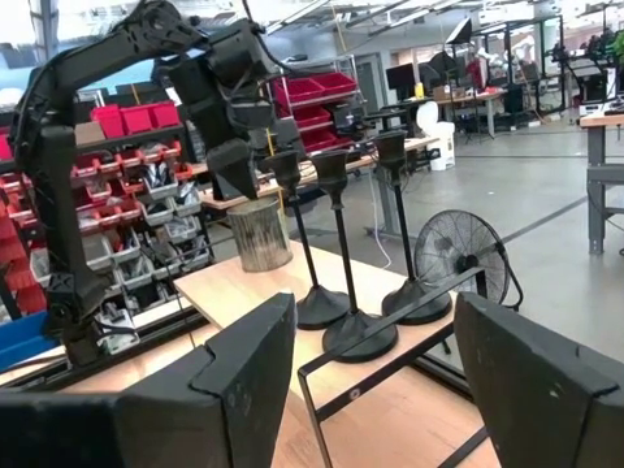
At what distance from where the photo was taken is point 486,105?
550.3 centimetres

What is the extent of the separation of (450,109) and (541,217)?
2.908m

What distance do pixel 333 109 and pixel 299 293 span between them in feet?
14.080

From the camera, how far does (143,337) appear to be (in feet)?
2.534

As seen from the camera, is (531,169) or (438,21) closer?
(531,169)

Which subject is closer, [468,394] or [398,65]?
[468,394]

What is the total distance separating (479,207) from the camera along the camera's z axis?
3717mm

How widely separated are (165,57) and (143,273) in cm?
189.9

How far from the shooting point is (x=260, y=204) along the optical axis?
59.6cm

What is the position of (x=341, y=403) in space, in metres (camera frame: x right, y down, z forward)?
(0.023, 0.129, 0.316)

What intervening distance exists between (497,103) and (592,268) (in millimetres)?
3853

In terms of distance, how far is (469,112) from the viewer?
5655 millimetres

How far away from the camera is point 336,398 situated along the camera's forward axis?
314 millimetres

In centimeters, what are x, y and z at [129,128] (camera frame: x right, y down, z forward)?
(-93.6, -54.4, 221.0)

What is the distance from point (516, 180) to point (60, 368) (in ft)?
14.462

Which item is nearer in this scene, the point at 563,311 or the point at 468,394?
the point at 468,394

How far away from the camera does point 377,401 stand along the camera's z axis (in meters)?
0.511

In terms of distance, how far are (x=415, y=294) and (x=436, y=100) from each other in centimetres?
525.1

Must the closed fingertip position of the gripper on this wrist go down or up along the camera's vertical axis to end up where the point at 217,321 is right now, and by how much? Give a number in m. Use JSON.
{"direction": "down", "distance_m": 0.080}

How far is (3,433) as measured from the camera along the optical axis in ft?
0.120

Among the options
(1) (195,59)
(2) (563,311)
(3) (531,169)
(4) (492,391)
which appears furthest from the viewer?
(3) (531,169)

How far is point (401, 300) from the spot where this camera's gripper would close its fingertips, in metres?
0.310

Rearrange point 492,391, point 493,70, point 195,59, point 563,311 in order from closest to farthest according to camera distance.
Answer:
1. point 492,391
2. point 195,59
3. point 563,311
4. point 493,70

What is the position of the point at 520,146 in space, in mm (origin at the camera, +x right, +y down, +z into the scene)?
(2737, -1148, 5374)

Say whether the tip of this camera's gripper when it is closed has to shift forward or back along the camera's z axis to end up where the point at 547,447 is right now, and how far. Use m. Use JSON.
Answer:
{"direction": "back", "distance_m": 0.043}

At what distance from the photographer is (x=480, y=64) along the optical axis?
512.0 centimetres

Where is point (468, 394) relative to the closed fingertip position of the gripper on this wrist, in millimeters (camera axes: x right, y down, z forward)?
(167, 167, 369)
